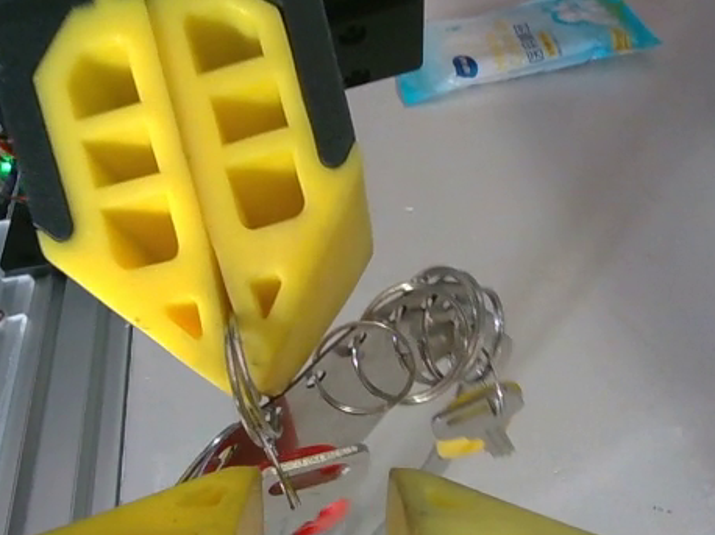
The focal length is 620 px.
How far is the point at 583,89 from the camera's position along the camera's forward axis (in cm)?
42.5

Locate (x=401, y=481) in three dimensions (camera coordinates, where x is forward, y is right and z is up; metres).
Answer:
(0.085, 0.006, -0.030)

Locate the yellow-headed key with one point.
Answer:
(467,431)

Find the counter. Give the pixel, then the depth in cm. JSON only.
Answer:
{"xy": [631, 372], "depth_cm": 29.2}

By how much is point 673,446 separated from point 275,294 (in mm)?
241

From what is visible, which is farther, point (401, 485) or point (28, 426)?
point (28, 426)

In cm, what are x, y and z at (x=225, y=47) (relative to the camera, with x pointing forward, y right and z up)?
(9.6, -2.1, 3.5)

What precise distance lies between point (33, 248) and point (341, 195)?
0.327 m

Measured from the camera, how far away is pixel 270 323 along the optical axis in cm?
9.0

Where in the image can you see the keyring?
[422,328]

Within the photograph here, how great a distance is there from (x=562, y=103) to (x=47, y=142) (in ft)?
1.264

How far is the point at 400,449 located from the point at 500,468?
4.3cm

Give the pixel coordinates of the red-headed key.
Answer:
[234,453]

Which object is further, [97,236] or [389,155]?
[389,155]

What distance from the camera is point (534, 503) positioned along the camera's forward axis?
0.257m

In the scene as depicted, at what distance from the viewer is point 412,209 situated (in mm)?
366

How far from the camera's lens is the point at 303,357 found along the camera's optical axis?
10.0cm

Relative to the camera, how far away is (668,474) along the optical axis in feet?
0.857

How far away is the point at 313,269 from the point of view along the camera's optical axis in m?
0.090

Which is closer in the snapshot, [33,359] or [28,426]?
[28,426]

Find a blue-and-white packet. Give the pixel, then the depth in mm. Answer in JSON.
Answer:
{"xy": [531, 36], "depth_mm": 437}

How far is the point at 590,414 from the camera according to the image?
28.0cm
